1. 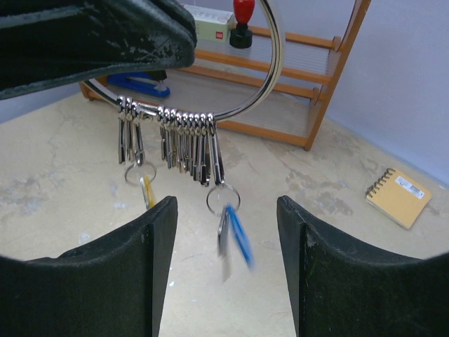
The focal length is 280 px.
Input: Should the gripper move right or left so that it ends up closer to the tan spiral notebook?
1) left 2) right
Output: 2) right
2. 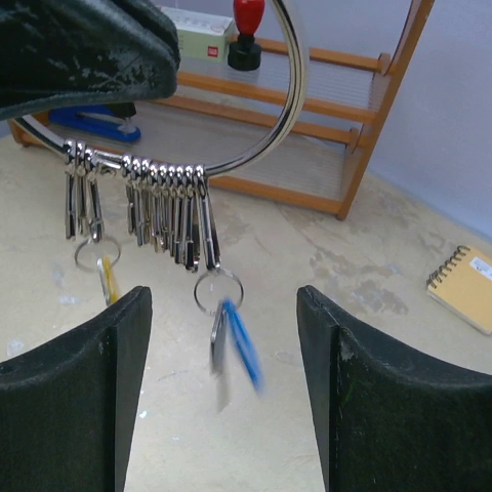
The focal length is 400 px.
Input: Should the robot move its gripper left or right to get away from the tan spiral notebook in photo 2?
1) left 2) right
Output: 1) left
